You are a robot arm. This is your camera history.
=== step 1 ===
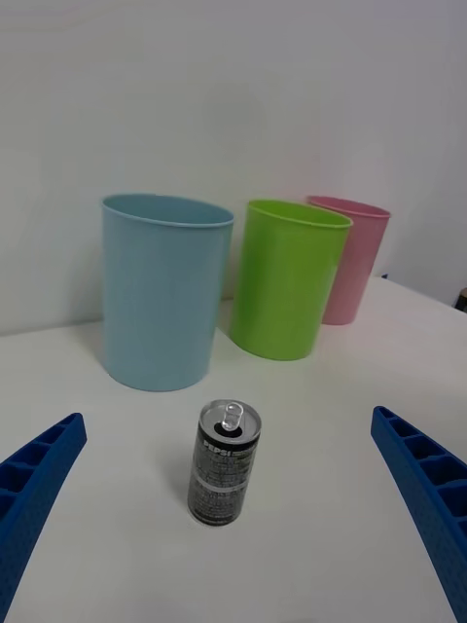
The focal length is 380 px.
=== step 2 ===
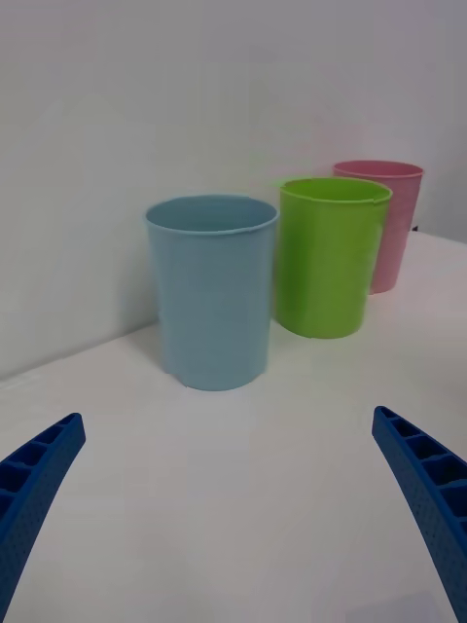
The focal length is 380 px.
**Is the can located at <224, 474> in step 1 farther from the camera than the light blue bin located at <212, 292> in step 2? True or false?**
False

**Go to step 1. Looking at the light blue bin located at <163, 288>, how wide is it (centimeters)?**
14.3

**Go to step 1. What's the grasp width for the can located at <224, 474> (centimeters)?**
5.0

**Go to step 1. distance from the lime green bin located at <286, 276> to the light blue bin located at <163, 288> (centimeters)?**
19.5

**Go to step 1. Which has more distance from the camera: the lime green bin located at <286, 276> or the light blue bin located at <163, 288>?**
lime green bin

